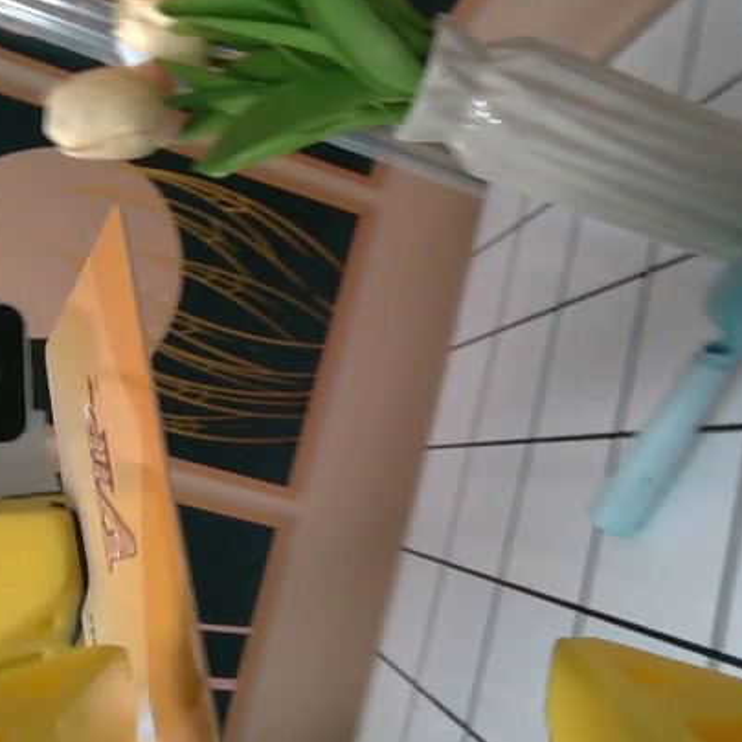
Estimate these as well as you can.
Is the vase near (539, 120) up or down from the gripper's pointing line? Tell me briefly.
Go up.
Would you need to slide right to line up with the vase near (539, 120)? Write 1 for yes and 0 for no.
1
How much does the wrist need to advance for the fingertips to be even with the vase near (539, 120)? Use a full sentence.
In the gripper's forward direction, the gap from the tips to the vase near (539, 120) measures 24.8 centimeters.
